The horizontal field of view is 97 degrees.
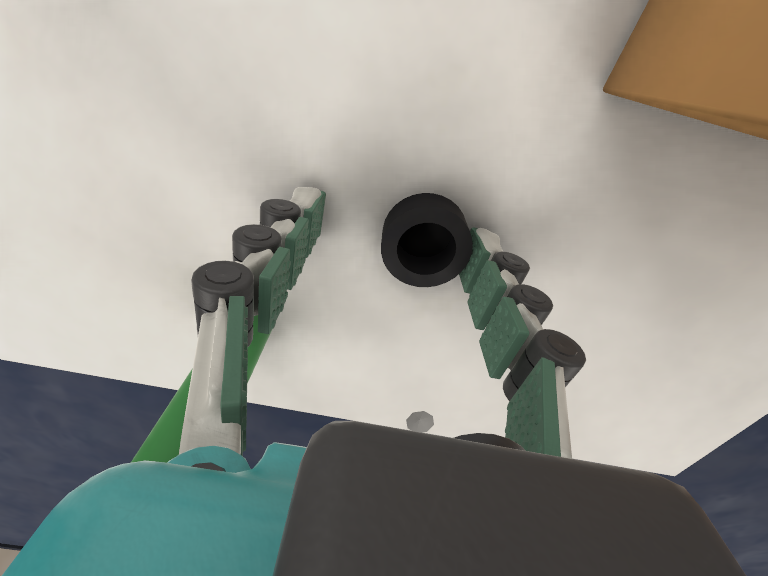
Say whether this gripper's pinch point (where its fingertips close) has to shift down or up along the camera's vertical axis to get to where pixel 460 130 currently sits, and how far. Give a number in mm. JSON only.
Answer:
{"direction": "up", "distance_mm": 45}

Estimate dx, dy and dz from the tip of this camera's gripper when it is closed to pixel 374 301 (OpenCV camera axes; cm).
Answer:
(-1.0, 2.5, 3.8)

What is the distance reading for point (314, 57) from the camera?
0.124 meters

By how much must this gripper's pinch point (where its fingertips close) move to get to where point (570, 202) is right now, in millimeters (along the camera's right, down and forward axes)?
(78, -20, 2)

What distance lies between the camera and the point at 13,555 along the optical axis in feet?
4.653

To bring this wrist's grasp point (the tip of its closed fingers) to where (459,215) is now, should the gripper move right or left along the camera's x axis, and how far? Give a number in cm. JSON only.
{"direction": "right", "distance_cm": 2.7}

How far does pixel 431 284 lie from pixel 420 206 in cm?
3.8

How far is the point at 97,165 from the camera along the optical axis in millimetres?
150

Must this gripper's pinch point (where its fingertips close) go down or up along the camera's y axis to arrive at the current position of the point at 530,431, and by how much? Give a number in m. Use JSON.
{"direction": "down", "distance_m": 0.051}

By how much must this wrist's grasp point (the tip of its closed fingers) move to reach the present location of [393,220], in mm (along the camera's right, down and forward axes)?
(0, -10, -6)

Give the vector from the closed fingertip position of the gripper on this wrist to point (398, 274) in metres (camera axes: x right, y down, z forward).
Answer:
(0.002, 0.012, 0.009)

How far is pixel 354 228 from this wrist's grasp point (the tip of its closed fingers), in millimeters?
25

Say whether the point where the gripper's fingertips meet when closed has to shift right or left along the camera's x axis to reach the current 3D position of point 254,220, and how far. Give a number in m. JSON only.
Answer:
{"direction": "left", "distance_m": 0.066}

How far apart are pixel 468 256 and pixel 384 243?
0.038 m

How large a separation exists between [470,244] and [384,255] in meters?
0.038

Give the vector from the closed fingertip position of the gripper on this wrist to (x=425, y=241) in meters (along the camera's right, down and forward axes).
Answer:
(0.016, -0.005, 0.016)

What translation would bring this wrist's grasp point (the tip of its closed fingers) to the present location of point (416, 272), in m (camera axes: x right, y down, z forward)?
(0.011, 0.011, 0.009)

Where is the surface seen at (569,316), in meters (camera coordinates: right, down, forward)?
(0.102, 0.016, 0.187)

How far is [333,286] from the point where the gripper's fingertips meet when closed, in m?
0.049

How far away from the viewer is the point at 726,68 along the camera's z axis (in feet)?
0.261
